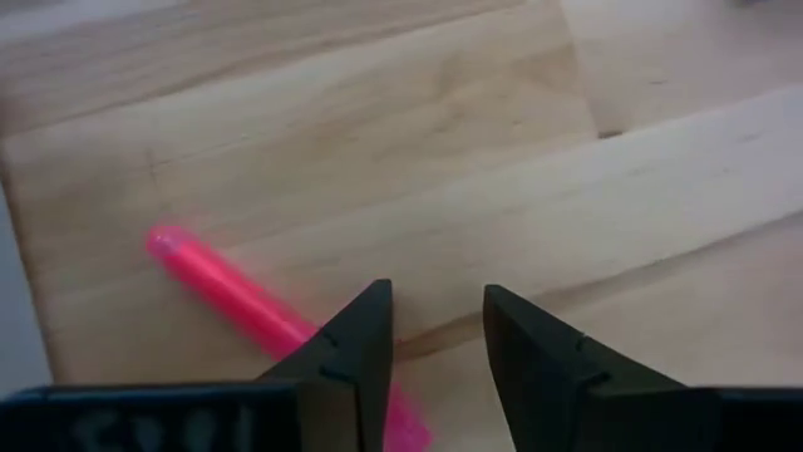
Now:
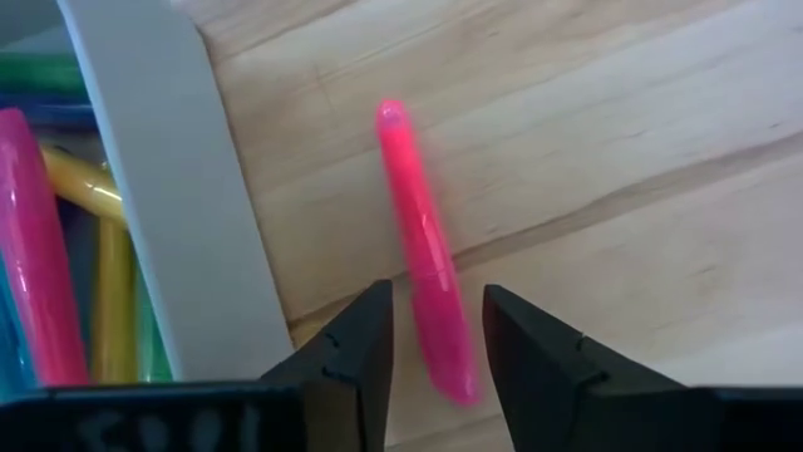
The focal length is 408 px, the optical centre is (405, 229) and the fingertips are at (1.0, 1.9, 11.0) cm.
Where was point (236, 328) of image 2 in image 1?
out of view
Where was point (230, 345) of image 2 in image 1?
out of view
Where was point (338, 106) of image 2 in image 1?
[170, 199]
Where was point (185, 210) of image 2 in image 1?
out of view
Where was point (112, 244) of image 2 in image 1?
out of view
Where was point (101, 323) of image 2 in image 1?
out of view
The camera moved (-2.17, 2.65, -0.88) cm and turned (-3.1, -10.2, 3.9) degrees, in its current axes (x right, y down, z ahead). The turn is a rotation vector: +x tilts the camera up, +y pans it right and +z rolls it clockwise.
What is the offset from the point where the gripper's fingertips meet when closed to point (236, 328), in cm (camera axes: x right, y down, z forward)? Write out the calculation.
In image 1: out of view, so can't triangulate
Depth by eye ≈ 9.9 cm
Right of the camera = (x - centre x) · depth / focal length = (236 - 405) · 9.9 / 408 = -4.1 cm
Down from the camera = (y - centre y) · depth / focal length = (328 - 229) · 9.9 / 408 = 2.4 cm
Offset = (right, down, depth) - fingertips = (-4.1, 2.4, 9.9) - (1.0, 1.9, 11.0) = (-5.1, 0.5, -1.1) cm
Would the fingertips close on that exact spot? no
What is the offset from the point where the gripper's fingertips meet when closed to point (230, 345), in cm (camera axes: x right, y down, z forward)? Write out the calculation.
In image 1: out of view, so can't triangulate
Depth by eye ≈ 9.5 cm
Right of the camera = (x - centre x) · depth / focal length = (230 - 405) · 9.5 / 408 = -4.1 cm
Down from the camera = (y - centre y) · depth / focal length = (345 - 229) · 9.5 / 408 = 2.7 cm
Offset = (right, down, depth) - fingertips = (-4.1, 2.7, 9.5) - (1.0, 1.9, 11.0) = (-5.1, 0.8, -1.5) cm
Would the fingertips close on that exact spot? no
